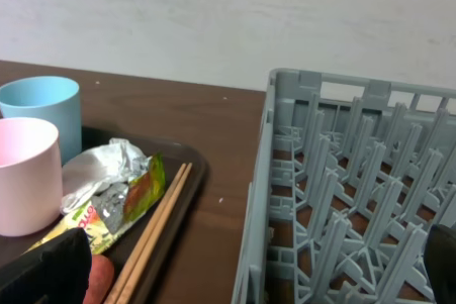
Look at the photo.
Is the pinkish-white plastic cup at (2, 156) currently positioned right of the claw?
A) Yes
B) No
B
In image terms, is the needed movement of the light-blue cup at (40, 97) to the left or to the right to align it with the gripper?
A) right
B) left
A
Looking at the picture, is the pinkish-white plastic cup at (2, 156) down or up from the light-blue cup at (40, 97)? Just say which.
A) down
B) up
A
